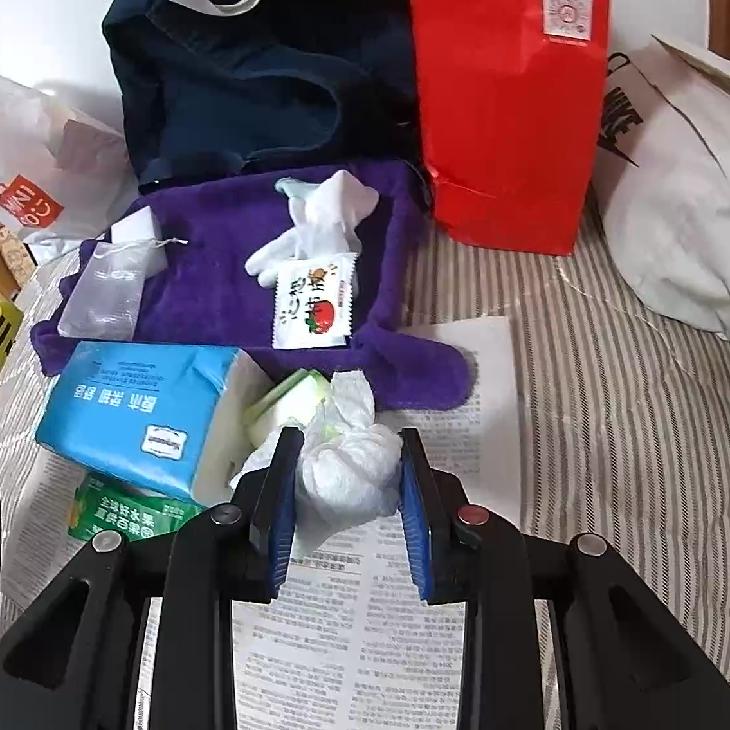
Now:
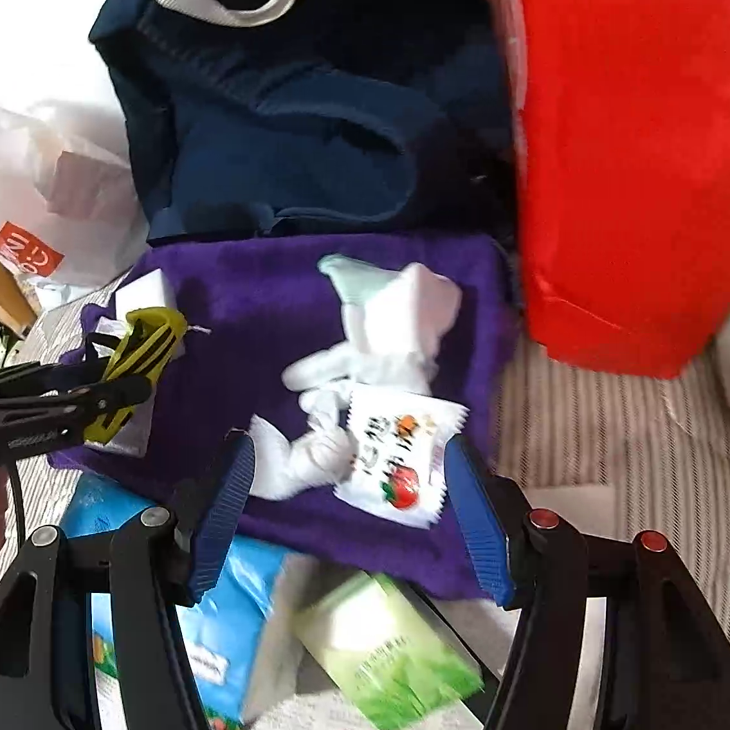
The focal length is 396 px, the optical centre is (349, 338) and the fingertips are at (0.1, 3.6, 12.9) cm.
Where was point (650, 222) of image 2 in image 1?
[492, 109]
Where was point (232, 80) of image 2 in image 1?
[214, 55]
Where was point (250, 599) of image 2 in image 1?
[207, 380]
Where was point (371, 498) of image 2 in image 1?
[298, 335]
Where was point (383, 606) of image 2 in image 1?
[313, 391]
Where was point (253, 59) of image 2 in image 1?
[228, 41]
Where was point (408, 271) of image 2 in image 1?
[335, 175]
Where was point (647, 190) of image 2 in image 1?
[484, 87]
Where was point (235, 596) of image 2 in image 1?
[194, 379]
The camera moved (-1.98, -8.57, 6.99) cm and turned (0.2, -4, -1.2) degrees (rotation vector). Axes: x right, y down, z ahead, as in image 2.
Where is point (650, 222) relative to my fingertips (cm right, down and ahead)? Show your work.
Match in image 1: (492, 109)
Lens distortion: too large to triangulate
Estimated depth ≈ 12.1 cm
Right of the camera ≈ 12.2 cm
Down from the camera ≈ -4.7 cm
Offset = (right, down, depth) - fingertips = (12.2, -4.7, 12.1) - (0.1, 3.6, 12.9) = (12.1, -8.3, -0.8) cm
Between the fingers? no
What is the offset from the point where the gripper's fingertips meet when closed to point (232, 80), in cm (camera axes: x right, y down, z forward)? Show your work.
Match in image 1: (214, 55)
Lens distortion: too large to triangulate
Estimated depth ≈ 22.5 cm
Right of the camera ≈ -8.1 cm
Down from the camera ≈ -18.0 cm
Offset = (right, down, depth) - fingertips = (-8.1, -18.0, 22.5) - (0.1, 3.6, 12.9) = (-8.2, -21.6, 9.6) cm
Between the fingers? no
